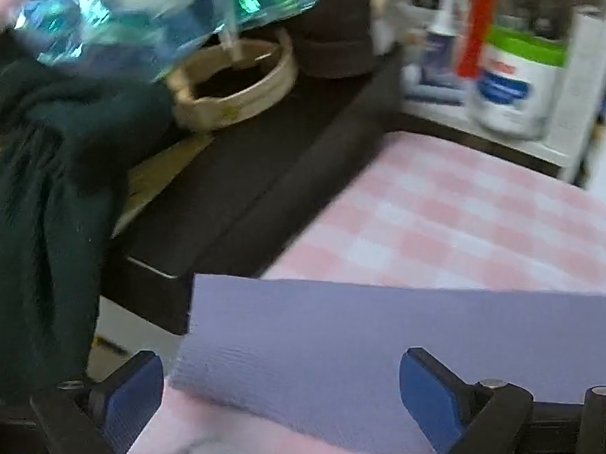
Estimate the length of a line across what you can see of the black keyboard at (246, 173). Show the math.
Physical size ≈ 7.5 cm
Opposite edges: (213, 141), (303, 228)
Size in pixels = √((303 − 213)² + (228 − 141)²) = 125 px
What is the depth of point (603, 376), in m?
0.210
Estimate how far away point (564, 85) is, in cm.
44.3
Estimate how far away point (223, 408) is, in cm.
17.6
